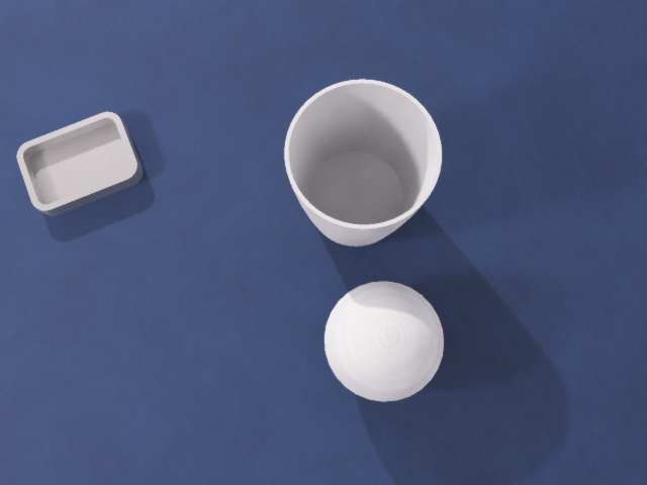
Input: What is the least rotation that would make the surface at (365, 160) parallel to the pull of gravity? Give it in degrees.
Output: 90
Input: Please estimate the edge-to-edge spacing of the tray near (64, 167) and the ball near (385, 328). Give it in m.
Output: 0.153
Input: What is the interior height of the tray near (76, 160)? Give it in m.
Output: 0.009
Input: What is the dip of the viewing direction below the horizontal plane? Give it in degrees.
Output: 78
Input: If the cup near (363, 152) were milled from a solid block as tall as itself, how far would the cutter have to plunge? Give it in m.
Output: 0.081
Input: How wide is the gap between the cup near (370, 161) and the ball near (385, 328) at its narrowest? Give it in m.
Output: 0.024
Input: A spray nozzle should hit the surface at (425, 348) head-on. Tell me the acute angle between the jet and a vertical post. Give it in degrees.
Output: 38
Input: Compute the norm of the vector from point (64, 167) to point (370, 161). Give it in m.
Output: 0.196
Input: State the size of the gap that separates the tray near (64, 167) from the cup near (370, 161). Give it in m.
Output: 0.105
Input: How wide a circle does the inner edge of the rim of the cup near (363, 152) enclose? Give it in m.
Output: 0.076
